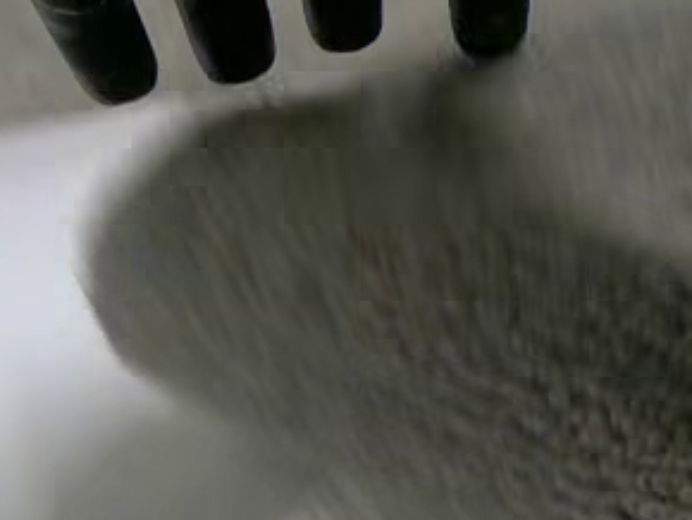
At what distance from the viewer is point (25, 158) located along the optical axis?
559 millimetres

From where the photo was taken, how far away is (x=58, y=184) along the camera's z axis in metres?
0.521

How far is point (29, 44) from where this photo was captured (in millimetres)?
603

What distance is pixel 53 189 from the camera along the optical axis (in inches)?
20.28

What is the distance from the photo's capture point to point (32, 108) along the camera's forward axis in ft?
2.005
